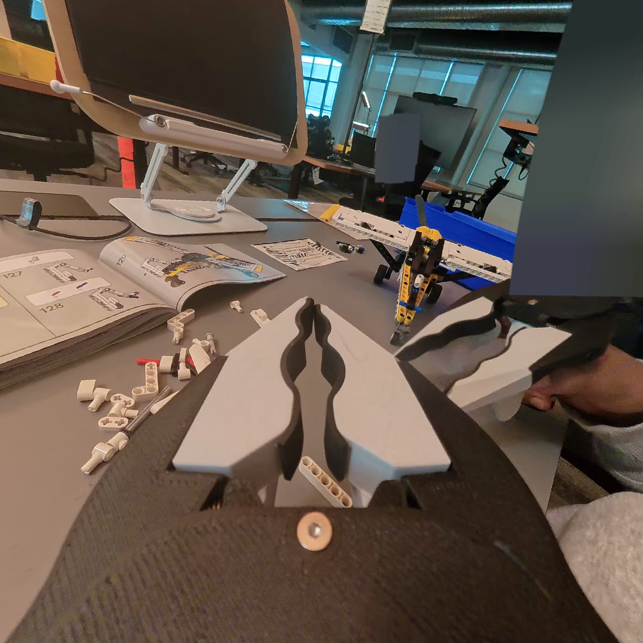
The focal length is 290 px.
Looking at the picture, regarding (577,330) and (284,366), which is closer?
(284,366)

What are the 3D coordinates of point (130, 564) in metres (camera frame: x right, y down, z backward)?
(-0.030, 0.038, -0.044)

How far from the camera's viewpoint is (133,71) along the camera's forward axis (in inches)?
12.93

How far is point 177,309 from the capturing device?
0.898ft

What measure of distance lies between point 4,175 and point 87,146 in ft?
1.74

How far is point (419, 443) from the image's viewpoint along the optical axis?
68 mm

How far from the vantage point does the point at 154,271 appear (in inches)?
11.47

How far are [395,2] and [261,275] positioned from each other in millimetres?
6836

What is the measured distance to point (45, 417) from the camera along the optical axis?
0.17 metres

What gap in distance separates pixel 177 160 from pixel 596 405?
16.025 feet

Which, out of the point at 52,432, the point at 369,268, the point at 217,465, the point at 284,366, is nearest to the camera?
the point at 217,465

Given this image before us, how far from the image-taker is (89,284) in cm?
24.8

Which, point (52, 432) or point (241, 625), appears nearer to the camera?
point (241, 625)

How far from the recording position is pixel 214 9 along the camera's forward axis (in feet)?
1.26

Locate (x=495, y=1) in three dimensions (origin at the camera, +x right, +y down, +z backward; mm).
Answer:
(2326, -4246, -4101)

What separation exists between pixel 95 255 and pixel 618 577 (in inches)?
19.77

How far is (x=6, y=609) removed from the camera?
4.17 inches

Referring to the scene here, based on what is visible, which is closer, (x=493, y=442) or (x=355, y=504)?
(x=493, y=442)

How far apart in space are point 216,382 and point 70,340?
18.3 centimetres

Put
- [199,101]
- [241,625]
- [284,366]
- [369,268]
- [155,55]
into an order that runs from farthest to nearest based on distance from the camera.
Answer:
[369,268] → [199,101] → [155,55] → [284,366] → [241,625]

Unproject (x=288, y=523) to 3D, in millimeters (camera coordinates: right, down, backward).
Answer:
(-6, 36, -50)

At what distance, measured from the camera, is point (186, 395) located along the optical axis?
0.264 feet

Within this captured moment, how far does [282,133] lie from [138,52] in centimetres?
20.2
